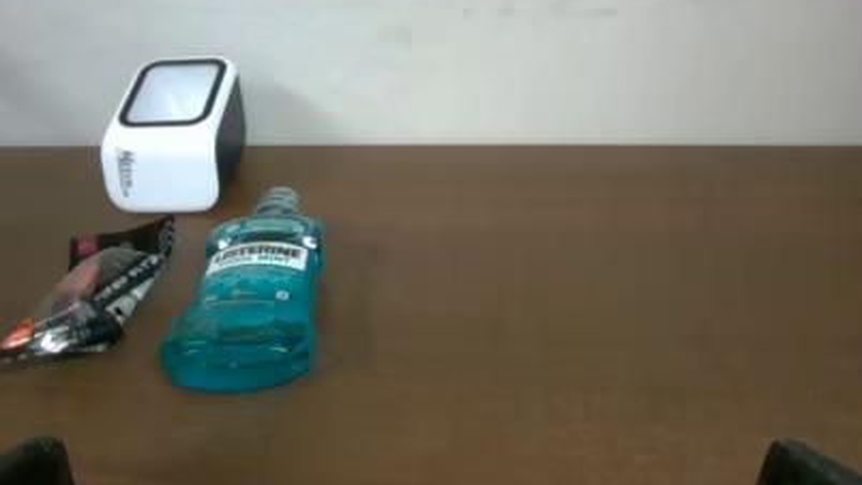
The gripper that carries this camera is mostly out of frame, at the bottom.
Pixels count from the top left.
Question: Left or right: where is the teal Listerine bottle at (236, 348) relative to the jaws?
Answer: Left

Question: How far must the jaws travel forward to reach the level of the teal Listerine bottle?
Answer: 22.0cm

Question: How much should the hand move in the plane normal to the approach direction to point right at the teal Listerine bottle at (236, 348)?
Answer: Left by 8.6cm and down by 13.3cm

